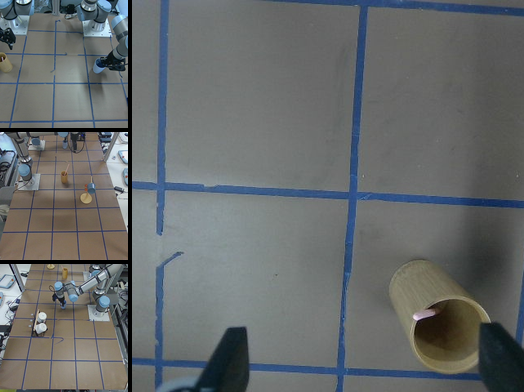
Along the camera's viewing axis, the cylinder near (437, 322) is 0.48 metres out.
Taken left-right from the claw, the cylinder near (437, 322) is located 0.12 metres to the right.
